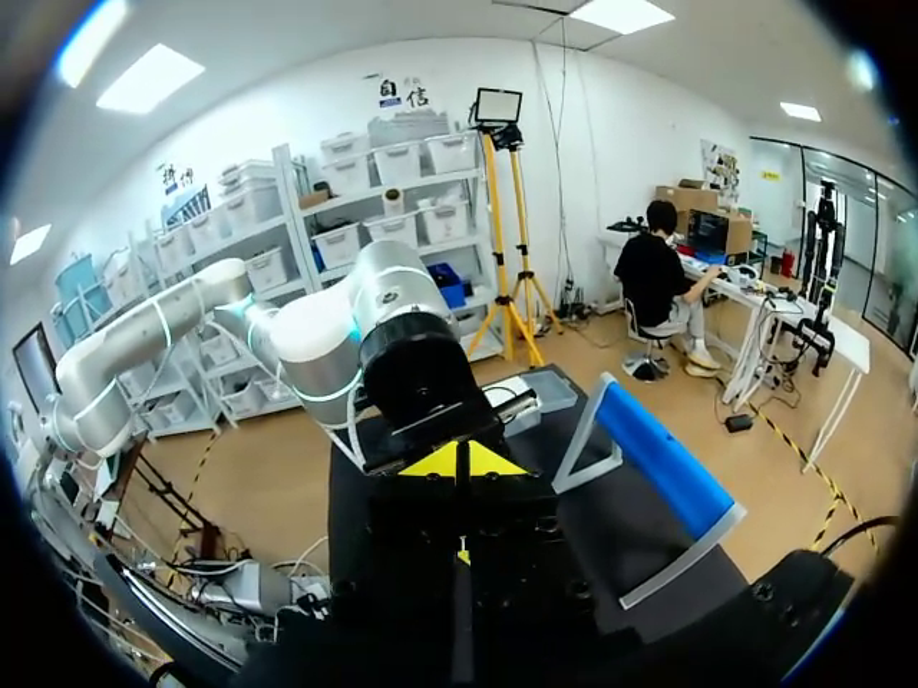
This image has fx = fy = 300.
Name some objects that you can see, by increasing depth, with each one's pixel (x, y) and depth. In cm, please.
white storage bin: [251, 169], 126.1 cm
white storage bin: [349, 144], 144.5 cm
cardboard box: [307, 201], 144.5 cm
white storage bin: [350, 175], 152.4 cm
white storage bin: [398, 164], 152.8 cm
white storage bin: [453, 152], 153.9 cm
white storage bin: [266, 271], 155.8 cm
white storage bin: [403, 228], 159.5 cm
white storage bin: [340, 247], 164.2 cm
white storage bin: [215, 346], 166.8 cm
white storage bin: [448, 222], 171.6 cm
white storage bin: [240, 393], 173.8 cm
blue plastic bin: [449, 284], 206.6 cm
cardboard box: [683, 199], 228.8 cm

